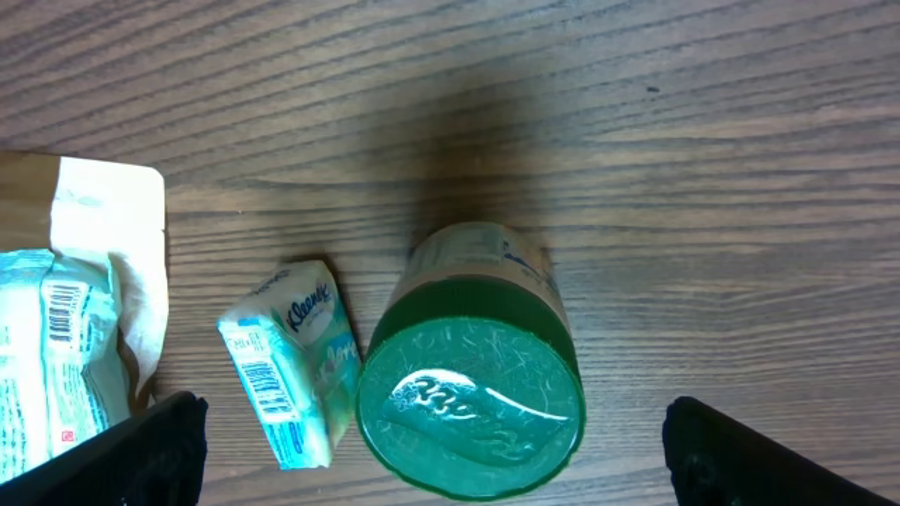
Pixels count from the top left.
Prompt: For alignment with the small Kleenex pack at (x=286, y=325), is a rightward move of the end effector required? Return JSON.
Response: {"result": false}

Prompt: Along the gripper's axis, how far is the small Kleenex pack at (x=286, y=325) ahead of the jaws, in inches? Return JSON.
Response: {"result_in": 2.8}

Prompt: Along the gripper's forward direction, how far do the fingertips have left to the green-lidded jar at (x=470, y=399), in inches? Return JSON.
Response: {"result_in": 1.0}

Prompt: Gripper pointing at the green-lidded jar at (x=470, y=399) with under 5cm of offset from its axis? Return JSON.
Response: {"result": true}

